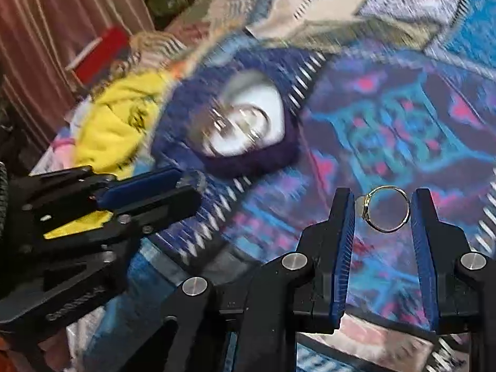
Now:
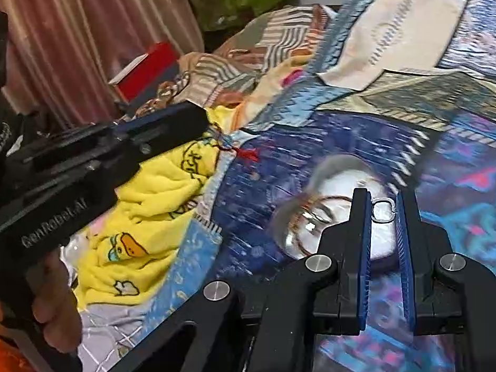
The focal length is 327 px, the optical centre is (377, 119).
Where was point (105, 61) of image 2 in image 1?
[61, 49]
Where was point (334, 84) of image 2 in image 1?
[260, 35]
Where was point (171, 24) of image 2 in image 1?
[123, 11]
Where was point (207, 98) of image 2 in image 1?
[155, 70]
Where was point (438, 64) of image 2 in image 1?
[356, 14]
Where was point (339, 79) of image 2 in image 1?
[265, 31]
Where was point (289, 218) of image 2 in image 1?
[204, 126]
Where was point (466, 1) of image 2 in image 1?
out of view
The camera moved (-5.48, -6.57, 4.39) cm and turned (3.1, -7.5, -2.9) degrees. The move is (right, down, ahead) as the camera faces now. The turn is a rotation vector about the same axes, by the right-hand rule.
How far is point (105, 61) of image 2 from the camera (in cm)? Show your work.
Same point in image 1: (61, 49)
Lens distortion: too large to triangulate
Depth ≈ 125.8 cm
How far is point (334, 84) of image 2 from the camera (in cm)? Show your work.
Same point in image 1: (260, 35)
Lens distortion: too large to triangulate
Depth ≈ 48.8 cm
